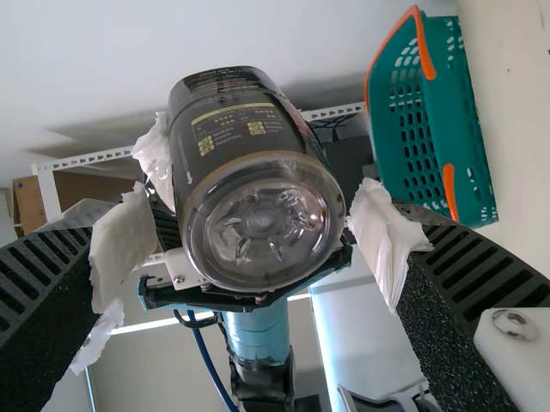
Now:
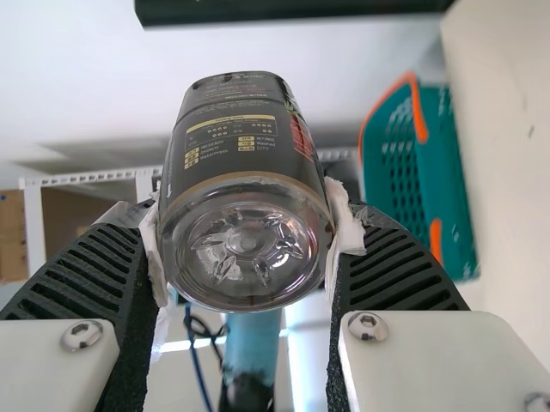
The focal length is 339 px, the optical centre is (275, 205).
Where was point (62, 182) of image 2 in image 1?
[72, 164]
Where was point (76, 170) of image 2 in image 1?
[83, 151]
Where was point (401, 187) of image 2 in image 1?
[412, 135]
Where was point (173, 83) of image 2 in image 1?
[165, 49]
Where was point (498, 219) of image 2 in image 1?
[516, 156]
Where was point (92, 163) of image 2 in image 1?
[98, 143]
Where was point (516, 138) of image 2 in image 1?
[534, 63]
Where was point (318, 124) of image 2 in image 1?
[323, 81]
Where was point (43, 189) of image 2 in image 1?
[55, 172]
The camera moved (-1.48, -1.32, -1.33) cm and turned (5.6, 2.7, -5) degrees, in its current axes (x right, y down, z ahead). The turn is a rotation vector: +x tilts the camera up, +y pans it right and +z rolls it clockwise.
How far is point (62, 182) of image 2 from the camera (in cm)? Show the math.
Same point in image 1: (72, 164)
Lens distortion: small
With the camera's turn undone = (72, 164) rotated by (-5.6, -2.7, 5) degrees = (55, 178)
Shift in x = 55 - 62 = -7 px, too small to triangulate
Estimated depth: about 110.2 cm
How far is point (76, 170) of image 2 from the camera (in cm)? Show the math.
Same point in image 1: (83, 151)
Lens distortion: small
With the camera's turn undone = (83, 151) rotated by (-5.6, -2.7, 5) degrees = (68, 166)
Shift in x = 68 - 76 = -8 px, too small to triangulate
Estimated depth: about 140.1 cm
